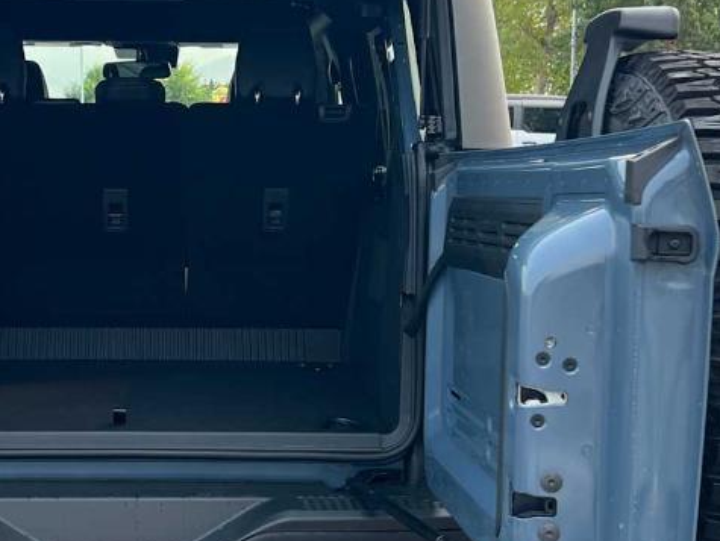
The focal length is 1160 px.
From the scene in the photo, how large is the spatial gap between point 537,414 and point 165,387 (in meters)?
1.77

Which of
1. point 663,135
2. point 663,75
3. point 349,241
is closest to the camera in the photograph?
point 663,135

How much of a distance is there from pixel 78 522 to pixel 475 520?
0.82 metres

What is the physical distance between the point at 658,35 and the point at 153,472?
4.63ft

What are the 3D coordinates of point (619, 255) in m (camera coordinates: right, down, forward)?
(0.37, -0.02, 1.76)

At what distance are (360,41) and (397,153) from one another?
74cm

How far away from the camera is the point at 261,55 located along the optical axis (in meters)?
4.08

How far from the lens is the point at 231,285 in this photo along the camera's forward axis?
3.93 metres

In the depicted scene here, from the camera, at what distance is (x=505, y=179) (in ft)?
7.41

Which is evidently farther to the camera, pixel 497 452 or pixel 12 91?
pixel 12 91

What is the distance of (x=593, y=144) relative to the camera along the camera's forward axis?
199cm

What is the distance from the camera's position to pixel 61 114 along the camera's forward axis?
371cm

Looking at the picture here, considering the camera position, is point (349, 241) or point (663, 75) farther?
point (349, 241)

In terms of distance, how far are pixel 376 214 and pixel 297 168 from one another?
46cm

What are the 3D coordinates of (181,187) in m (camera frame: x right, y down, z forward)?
(-0.59, -0.28, 3.83)

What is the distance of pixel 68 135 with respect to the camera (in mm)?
3729

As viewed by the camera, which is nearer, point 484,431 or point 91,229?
point 484,431

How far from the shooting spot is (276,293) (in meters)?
3.90

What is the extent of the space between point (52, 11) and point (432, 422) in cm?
232

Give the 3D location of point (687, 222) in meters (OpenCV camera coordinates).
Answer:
(0.46, -0.07, 1.72)

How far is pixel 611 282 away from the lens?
5.78 ft

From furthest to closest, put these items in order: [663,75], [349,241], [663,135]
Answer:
1. [349,241]
2. [663,75]
3. [663,135]

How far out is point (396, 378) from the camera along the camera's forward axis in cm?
283
